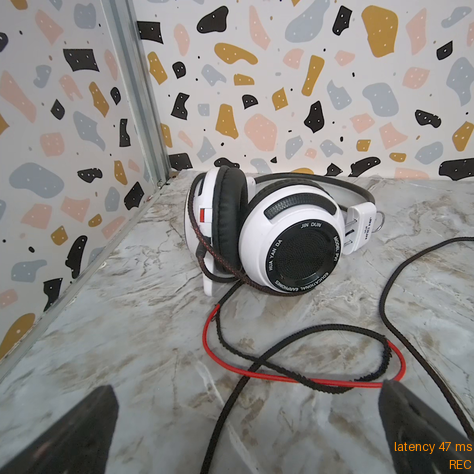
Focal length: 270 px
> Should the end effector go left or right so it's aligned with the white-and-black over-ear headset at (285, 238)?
Right.
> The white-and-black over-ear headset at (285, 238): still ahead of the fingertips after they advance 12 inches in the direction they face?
No.
